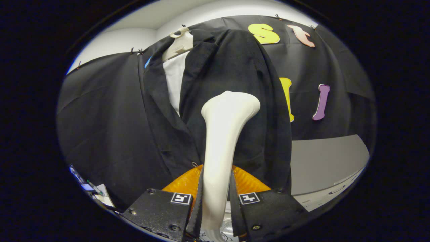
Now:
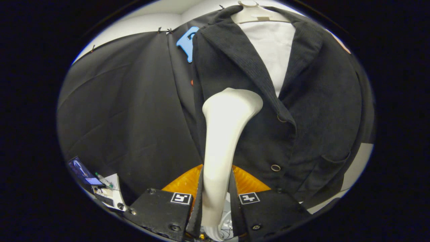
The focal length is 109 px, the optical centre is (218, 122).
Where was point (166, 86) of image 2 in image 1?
[136, 105]
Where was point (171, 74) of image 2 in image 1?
[140, 94]
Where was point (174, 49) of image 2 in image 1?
[143, 71]
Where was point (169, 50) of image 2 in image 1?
[139, 72]
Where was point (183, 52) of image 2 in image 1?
hidden
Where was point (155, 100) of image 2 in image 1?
[128, 116]
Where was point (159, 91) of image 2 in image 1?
[131, 108]
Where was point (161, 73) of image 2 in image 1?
[132, 93]
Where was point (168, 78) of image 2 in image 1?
[137, 97]
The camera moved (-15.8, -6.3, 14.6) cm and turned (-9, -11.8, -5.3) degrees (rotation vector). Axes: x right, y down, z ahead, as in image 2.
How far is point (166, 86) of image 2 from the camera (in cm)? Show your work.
Match in image 1: (136, 105)
Lens distortion: too large to triangulate
Estimated depth ≈ 62.9 cm
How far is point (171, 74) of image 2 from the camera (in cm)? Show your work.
Match in image 1: (140, 94)
Lens distortion: too large to triangulate
Estimated depth ≈ 63.8 cm
